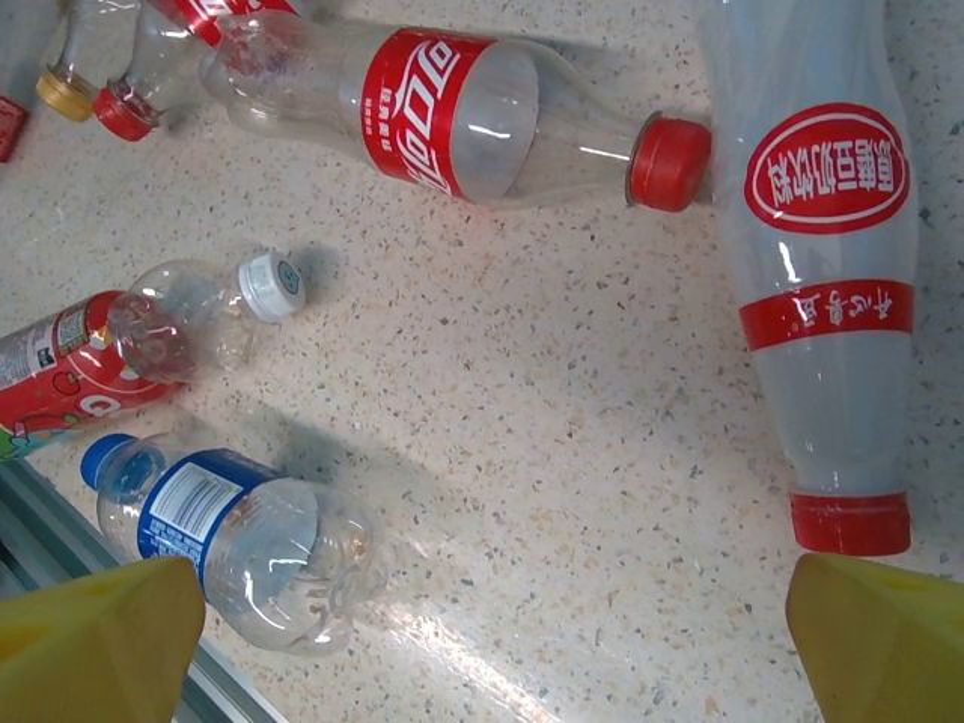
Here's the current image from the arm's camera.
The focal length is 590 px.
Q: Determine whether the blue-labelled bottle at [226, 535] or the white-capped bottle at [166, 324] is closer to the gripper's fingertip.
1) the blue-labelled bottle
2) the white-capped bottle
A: 1) the blue-labelled bottle
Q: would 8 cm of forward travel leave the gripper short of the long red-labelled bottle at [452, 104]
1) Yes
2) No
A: 1) Yes
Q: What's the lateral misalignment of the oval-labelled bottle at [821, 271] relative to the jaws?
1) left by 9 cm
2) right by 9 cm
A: 2) right by 9 cm
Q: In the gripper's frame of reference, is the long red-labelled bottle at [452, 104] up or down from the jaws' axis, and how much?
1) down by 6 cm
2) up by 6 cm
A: 2) up by 6 cm
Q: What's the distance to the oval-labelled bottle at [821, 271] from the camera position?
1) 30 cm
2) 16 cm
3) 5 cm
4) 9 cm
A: 2) 16 cm
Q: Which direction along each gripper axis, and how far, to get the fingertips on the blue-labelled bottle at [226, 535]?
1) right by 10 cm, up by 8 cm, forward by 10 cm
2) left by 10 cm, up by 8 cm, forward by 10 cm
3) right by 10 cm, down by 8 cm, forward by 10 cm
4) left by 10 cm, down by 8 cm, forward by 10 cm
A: 4) left by 10 cm, down by 8 cm, forward by 10 cm
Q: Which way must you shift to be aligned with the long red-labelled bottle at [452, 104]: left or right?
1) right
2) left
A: 2) left
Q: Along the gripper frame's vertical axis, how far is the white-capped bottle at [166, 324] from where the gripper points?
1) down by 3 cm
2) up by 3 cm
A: 1) down by 3 cm
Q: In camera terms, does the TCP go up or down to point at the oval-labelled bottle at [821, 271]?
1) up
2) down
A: 1) up
